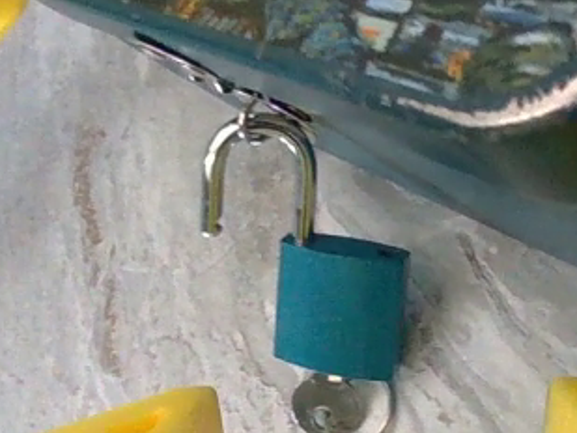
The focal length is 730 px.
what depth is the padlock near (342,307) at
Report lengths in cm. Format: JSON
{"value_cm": 13.2}
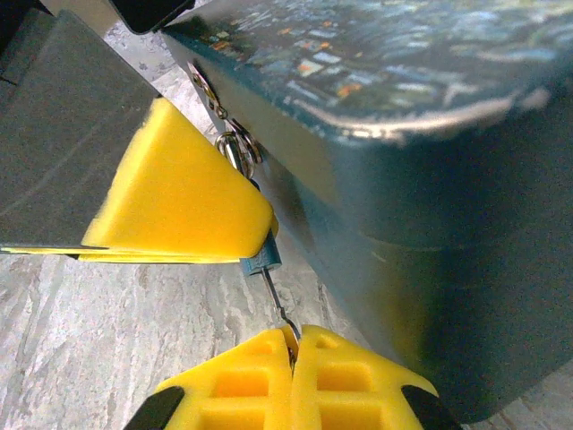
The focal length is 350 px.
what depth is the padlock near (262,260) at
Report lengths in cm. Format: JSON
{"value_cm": 9.1}
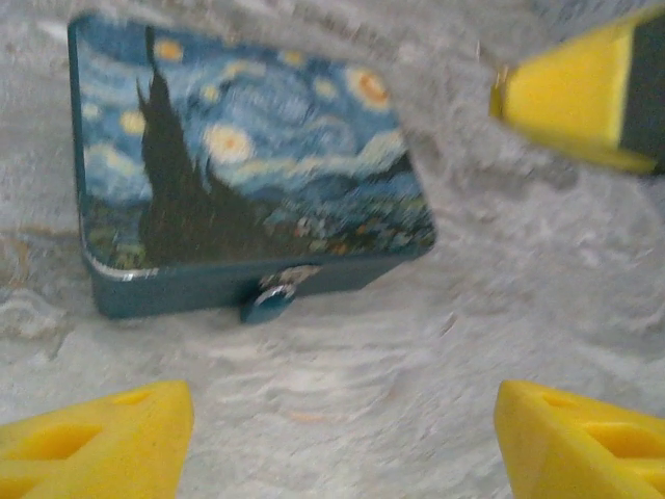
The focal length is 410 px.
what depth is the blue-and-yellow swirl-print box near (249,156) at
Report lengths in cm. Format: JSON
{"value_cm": 19.2}
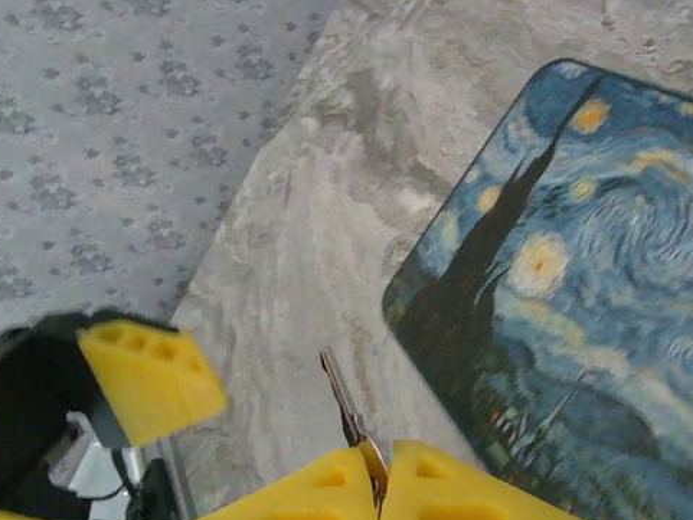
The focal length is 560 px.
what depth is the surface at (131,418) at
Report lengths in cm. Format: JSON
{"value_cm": 24.1}
